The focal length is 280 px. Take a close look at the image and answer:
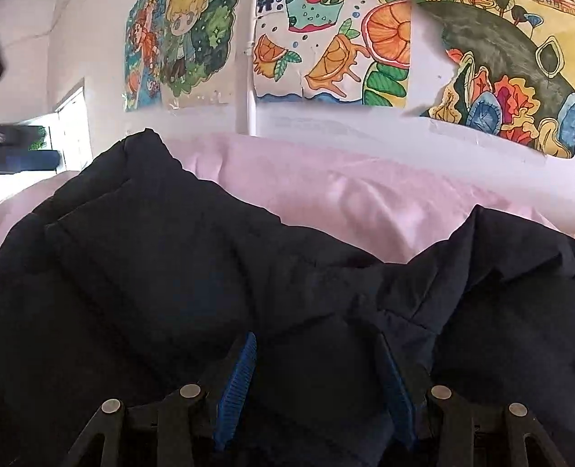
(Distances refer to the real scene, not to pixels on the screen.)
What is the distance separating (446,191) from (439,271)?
227 mm

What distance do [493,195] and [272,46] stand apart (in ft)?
1.367

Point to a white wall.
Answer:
(84,27)

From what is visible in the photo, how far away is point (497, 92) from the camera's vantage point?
0.860ft

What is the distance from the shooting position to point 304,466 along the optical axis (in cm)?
7.9

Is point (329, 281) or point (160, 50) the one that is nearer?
point (329, 281)

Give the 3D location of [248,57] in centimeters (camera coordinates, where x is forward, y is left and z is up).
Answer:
(43.8, 7.8, 32.0)

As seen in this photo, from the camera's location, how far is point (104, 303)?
13.1 cm

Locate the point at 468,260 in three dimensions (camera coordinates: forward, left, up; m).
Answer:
(0.131, -0.098, -0.013)

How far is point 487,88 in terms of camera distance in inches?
10.59

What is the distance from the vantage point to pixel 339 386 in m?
0.100

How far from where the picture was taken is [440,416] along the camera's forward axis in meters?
0.056

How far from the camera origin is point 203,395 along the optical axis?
7.1 centimetres

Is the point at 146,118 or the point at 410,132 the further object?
the point at 146,118

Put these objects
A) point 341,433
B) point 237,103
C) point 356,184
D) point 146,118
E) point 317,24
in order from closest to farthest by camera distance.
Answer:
1. point 341,433
2. point 356,184
3. point 317,24
4. point 237,103
5. point 146,118

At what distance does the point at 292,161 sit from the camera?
0.333 m

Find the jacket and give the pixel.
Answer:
(151,267)

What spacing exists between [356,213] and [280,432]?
20.5 centimetres

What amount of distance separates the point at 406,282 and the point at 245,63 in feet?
1.585
